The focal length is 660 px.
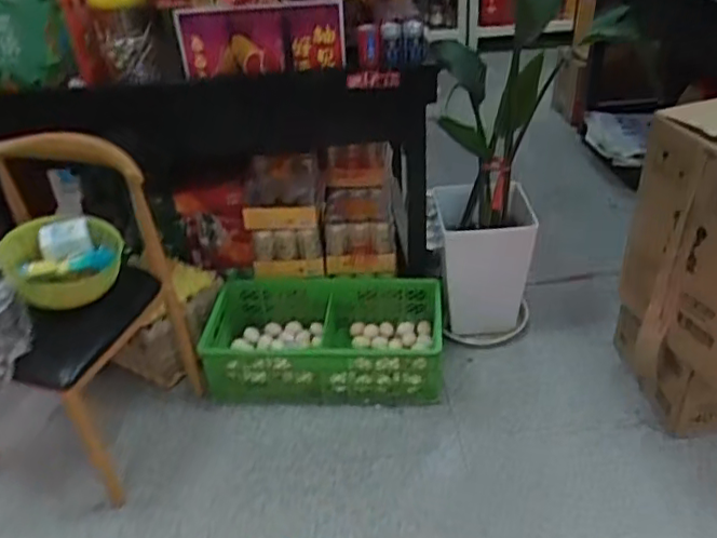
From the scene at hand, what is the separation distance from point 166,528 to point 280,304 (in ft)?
2.239

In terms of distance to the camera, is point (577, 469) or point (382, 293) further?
point (382, 293)

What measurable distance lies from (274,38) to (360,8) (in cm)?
19.1

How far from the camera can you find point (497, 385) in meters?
1.793

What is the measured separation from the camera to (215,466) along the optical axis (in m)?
1.648

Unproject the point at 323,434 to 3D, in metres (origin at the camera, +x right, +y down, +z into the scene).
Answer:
(-0.090, 0.428, 1.707)

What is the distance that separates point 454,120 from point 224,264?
2.762 feet

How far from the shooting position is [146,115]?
1.612 metres

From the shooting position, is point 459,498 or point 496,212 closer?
point 459,498

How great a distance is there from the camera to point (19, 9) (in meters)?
1.305

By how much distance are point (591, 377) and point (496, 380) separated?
0.259m

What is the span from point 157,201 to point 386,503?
105.6 cm

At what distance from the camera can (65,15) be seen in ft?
4.384

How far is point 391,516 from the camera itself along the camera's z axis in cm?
149.0

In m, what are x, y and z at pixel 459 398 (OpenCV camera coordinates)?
(0.270, 0.344, 1.751)

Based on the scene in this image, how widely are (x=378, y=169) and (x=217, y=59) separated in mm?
592

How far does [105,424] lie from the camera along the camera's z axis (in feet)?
5.566

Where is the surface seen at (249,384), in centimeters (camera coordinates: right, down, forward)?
(-29.0, 30.8, 178.0)

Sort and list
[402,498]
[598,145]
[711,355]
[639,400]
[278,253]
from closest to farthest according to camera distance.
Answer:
[711,355]
[402,498]
[639,400]
[278,253]
[598,145]

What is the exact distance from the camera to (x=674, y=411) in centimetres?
155.4

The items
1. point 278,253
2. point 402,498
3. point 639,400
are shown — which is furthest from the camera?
point 278,253

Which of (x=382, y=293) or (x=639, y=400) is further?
(x=382, y=293)

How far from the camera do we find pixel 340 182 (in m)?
1.931
